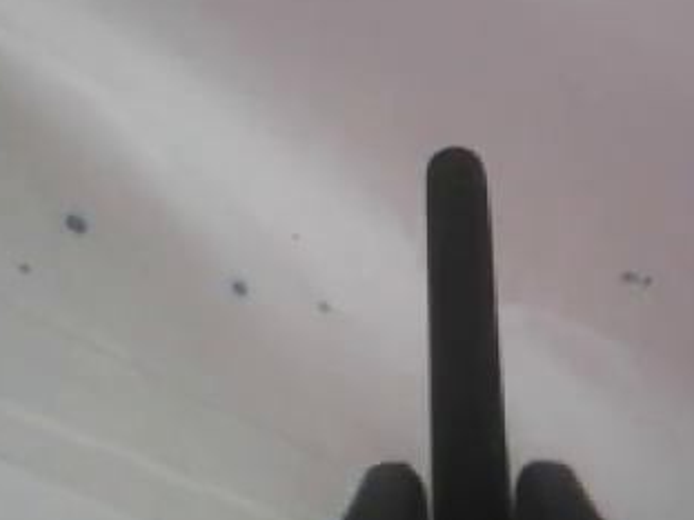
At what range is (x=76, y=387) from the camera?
22.96 inches

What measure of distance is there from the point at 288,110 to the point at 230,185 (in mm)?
52

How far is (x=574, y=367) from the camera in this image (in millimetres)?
466

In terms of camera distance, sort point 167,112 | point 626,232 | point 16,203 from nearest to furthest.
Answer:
point 626,232 → point 167,112 → point 16,203

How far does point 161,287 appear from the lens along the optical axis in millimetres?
530

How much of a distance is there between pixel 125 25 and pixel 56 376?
0.693 ft

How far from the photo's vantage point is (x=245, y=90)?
45.1 cm

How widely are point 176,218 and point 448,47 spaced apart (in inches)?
6.31

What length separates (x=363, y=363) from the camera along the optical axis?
1.690 ft

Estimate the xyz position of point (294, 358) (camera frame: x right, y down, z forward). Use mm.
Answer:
(-25, 47, 528)

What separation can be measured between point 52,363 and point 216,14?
9.04 inches

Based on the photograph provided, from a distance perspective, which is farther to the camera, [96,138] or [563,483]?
[96,138]

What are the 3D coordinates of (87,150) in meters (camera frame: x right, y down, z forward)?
(-0.113, -0.049, 0.496)

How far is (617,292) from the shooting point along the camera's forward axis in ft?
1.442

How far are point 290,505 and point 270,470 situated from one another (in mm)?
25

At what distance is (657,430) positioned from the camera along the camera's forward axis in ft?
1.540

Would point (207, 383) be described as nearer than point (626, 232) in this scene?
No

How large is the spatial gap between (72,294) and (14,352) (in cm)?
5.7

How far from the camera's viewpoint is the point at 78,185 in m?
0.510

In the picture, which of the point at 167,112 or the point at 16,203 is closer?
the point at 167,112

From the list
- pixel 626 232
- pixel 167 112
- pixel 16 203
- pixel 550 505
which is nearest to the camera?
pixel 550 505

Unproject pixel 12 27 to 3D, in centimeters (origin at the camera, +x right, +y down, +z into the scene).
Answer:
(-13.8, -9.6, 47.0)

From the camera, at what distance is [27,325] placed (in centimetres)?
56.9
